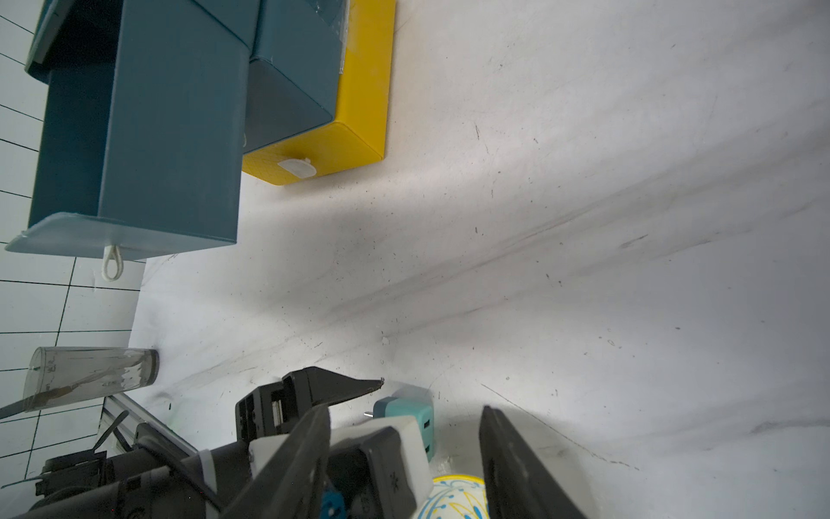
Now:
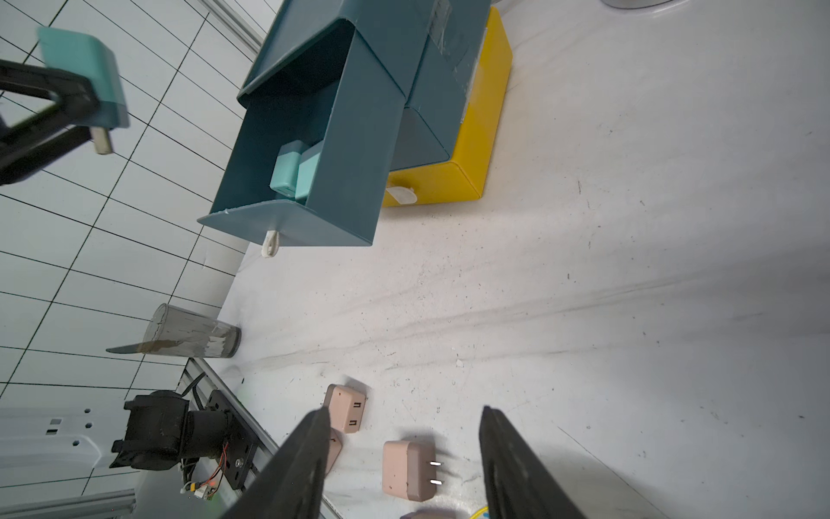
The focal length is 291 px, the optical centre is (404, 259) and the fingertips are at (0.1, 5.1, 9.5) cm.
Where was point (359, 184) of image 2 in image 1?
[195, 171]
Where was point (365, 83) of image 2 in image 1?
[174, 28]
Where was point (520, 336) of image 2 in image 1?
[438, 301]
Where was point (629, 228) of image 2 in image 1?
[526, 170]
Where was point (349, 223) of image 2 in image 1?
[189, 224]
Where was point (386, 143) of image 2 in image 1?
[230, 110]
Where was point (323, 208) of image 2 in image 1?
[133, 213]
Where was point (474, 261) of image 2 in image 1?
[385, 229]
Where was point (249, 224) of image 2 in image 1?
[74, 242]
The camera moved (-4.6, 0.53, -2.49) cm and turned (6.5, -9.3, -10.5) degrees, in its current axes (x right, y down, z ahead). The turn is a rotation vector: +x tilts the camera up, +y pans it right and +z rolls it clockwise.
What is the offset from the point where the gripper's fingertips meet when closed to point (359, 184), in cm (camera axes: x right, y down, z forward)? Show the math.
Same point in image 1: (195, 171)
Lens distortion: small
Corrected for the turn = (195, 171) rotated by (-6.5, 9.3, 10.5) degrees = (278, 184)
Disparity in x = 278 − 359 = -81 px
Pixels from centre = 278 − 404 = -126 px
Depth = (focal length × move right − pixels from centre × move ahead) / disparity = (291 × (-4.6) − (-126) × (-2.49)) / (-81) = (-1338.6 − 313.74) / (-81) = -1652.34 / (-81) = 20.4 cm
Right of the camera ≈ -3.1 cm
Down from the camera ≈ -4.9 cm
Offset = (right, down, depth) − fingertips = (-3.1, -4.9, 20.4) − (0.1, 5.1, 9.5) = (-3.2, -10.0, 10.9) cm
Between the fingers? no
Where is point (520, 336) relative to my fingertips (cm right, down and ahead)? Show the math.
Same point in image 1: (438, 301)
Lens distortion: small
Corrected for the turn = (438, 301) rotated by (-6.5, 9.3, 10.5) degrees = (477, 348)
Disparity in x = 477 − 520 = -43 px
Pixels from centre = 477 − 404 = 73 px
Depth = (focal length × move right − pixels from centre × move ahead) / disparity = (291 × (-4.6) − 73 × (-2.49)) / (-43) = (-1338.6 − (-181.77)) / (-43) = -1156.83 / (-43) = 26.9 cm
Right of the camera ≈ 10.8 cm
Down from the camera ≈ 6.7 cm
Offset = (right, down, depth) − fingertips = (10.8, 6.7, 26.9) − (0.1, 5.1, 9.5) = (10.7, 1.6, 17.4) cm
Between the fingers? no
